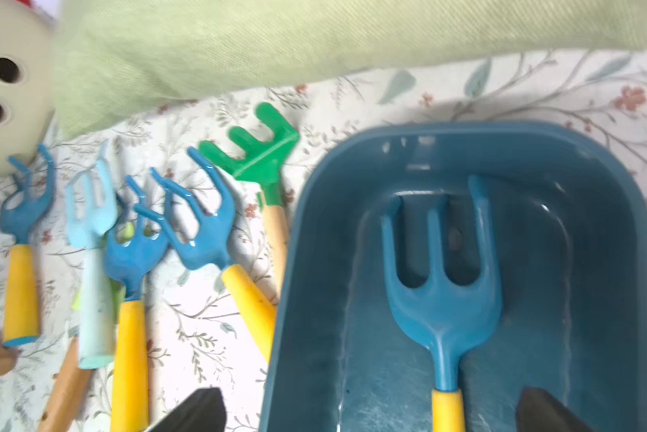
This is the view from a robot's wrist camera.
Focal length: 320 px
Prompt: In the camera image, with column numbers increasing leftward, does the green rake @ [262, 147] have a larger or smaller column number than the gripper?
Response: Larger.

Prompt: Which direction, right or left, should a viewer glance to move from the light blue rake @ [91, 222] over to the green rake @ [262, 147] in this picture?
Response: Right.

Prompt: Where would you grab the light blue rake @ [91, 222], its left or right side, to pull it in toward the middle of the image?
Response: Right.

